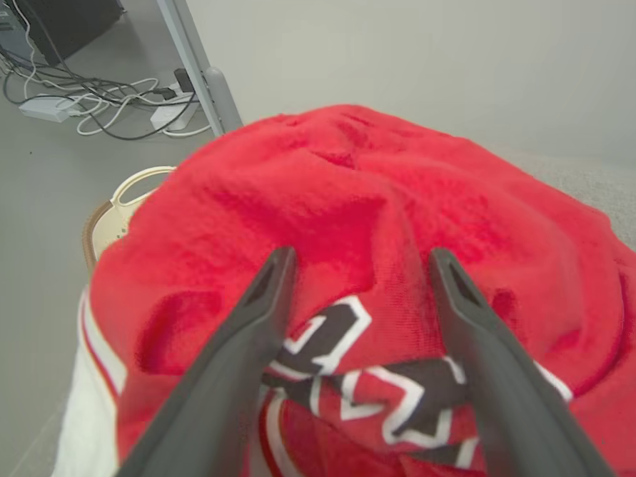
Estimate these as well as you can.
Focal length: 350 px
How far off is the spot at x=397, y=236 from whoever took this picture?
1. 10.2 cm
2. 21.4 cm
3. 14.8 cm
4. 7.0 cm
1. 10.2 cm
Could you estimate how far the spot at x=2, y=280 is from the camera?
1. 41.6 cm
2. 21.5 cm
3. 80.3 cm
3. 80.3 cm
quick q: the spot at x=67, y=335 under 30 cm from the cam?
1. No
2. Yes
1. No
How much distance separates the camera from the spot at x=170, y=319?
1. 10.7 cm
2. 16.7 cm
1. 10.7 cm
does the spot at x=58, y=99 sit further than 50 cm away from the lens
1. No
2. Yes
2. Yes
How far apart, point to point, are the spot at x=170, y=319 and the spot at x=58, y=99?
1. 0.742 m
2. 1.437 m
2. 1.437 m
